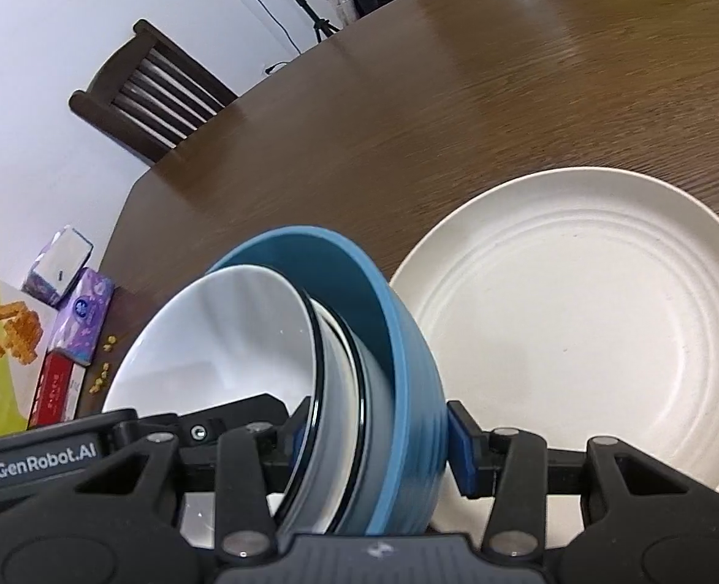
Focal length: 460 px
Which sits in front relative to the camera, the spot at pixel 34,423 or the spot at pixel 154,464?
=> the spot at pixel 154,464
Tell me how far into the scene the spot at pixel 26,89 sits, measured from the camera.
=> 0.68 m
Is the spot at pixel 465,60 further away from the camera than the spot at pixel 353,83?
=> no
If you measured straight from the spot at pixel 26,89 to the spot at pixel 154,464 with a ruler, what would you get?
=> 0.99 m
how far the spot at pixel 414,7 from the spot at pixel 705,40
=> 0.40 m
